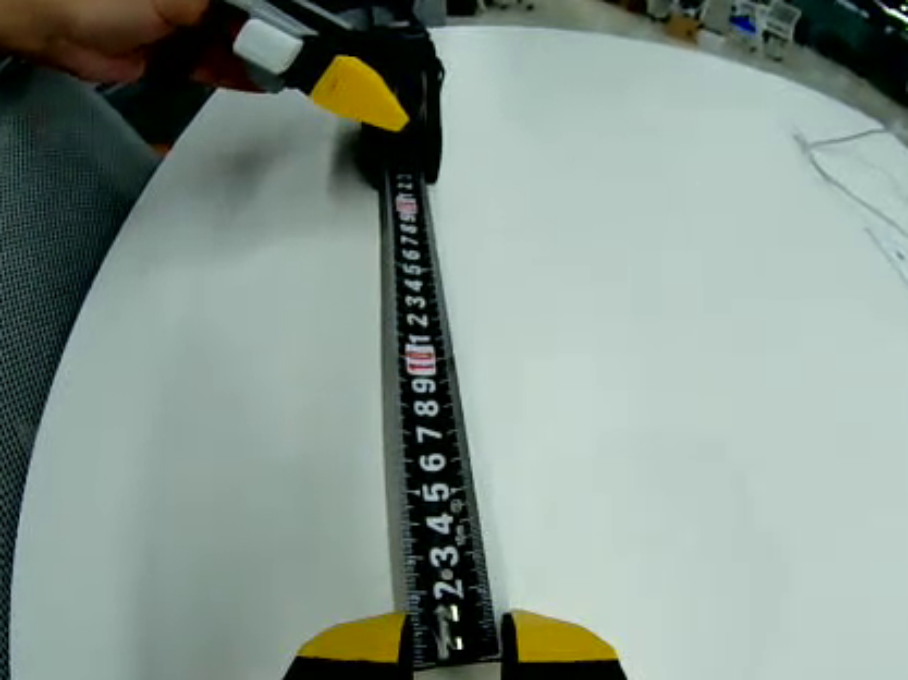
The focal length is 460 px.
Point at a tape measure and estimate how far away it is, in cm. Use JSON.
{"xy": [449, 609], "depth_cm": 11.1}
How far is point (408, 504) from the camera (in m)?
0.137
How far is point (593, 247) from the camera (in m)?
0.214
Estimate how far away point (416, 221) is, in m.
0.213
